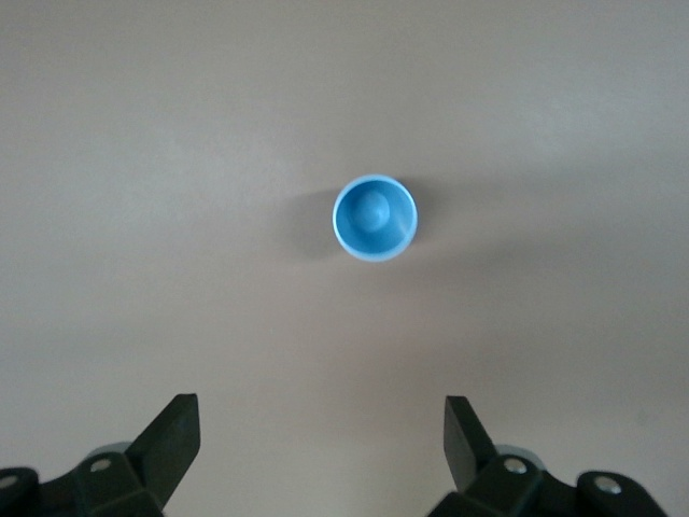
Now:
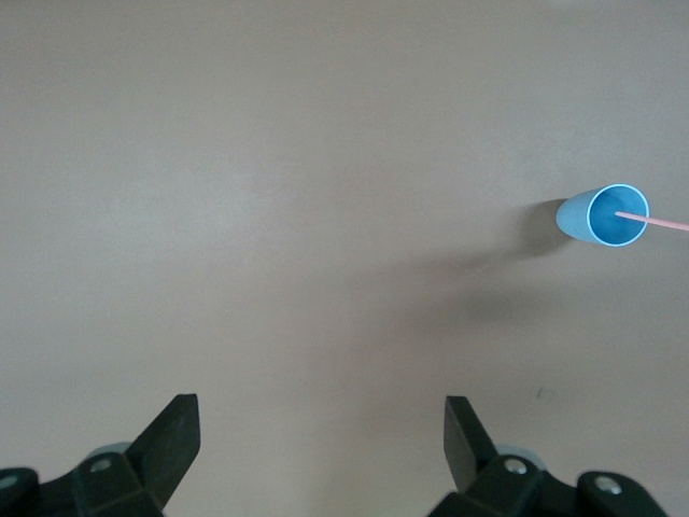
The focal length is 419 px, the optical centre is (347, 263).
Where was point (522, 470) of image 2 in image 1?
on the gripper
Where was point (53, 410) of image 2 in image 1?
[69, 447]
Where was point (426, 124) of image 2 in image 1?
[527, 95]
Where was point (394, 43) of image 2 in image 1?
out of view
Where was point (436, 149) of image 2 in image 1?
[537, 127]
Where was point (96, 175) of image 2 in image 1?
[101, 165]
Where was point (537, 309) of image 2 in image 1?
[648, 324]
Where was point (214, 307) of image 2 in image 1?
[257, 327]
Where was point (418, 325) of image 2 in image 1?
[503, 345]
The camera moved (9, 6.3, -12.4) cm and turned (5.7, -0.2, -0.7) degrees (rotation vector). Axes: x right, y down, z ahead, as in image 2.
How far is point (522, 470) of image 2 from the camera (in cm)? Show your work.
In image 1: it moves with the camera, so can't triangulate
Depth by eye ~ 10.2 cm
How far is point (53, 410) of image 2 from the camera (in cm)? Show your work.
In image 1: (69, 447)
Lens distortion: small
Corrected for the turn = (69, 447) rotated by (-5.7, 0.2, 0.7) degrees = (55, 495)
Shift in y = 495 - 410 = 85 px
Pixels from centre = 495 - 263 = 232 px
Depth = (focal length * move down - pixels from centre * move ahead) / shift = (419 * 6.3 - 232 * (-12.4)) / 85 = (2639.7 - (-2876.8)) / 85 = 5516.5 / 85 = 64.9 cm
